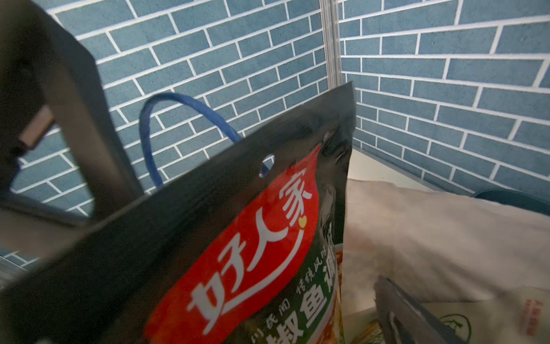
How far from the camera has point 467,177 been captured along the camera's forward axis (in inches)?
15.73

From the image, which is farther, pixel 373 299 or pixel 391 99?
pixel 391 99

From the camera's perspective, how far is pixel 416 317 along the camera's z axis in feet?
0.217

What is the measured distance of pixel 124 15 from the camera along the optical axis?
14.67 inches

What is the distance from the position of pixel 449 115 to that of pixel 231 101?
0.492 m

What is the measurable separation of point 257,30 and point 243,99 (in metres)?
0.157

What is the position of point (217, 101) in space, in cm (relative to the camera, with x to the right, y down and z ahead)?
(-15.8, -18.9, 50.7)

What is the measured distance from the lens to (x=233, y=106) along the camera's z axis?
1.739ft

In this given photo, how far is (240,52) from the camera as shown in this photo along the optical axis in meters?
0.481

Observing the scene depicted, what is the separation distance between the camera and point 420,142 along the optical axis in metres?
0.459

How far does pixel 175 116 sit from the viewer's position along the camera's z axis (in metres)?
0.480

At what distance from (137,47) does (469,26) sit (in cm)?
60.1

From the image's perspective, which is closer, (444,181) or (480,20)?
(480,20)

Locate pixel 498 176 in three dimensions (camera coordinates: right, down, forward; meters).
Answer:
(0.404, -0.005, 0.353)

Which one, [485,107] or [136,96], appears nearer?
[485,107]

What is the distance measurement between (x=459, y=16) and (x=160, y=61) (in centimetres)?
56.2

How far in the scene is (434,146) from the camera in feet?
1.418

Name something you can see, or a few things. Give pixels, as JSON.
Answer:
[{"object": "black packet", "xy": [238, 238]}]
